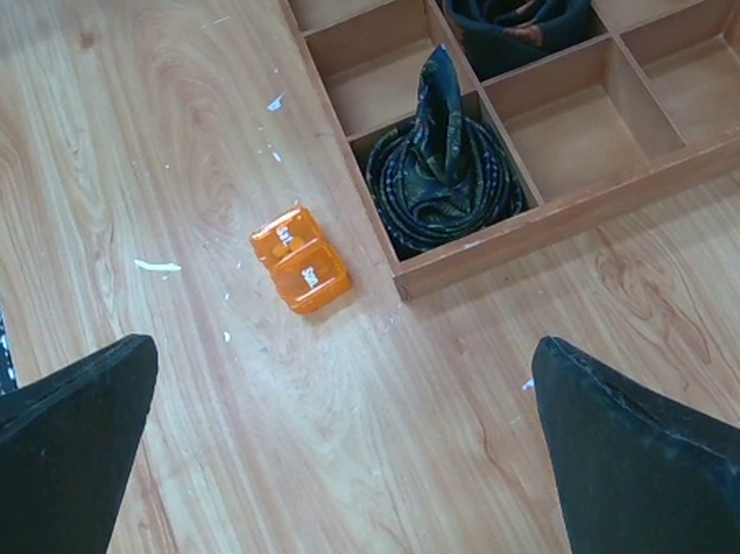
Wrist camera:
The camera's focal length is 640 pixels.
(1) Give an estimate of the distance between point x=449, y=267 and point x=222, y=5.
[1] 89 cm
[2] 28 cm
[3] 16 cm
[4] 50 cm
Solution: [2]
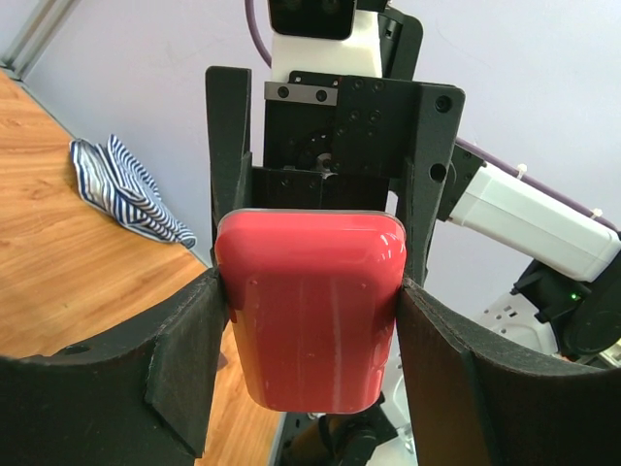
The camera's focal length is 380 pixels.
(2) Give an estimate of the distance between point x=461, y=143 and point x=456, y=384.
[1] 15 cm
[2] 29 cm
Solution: [2]
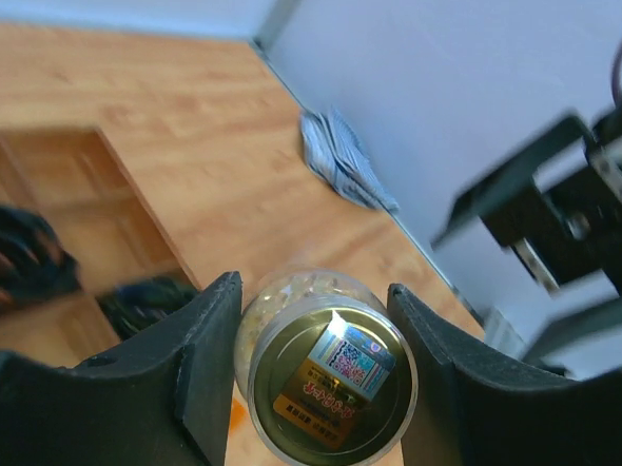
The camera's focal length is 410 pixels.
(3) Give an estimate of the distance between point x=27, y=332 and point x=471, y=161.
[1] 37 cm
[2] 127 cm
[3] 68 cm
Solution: [3]
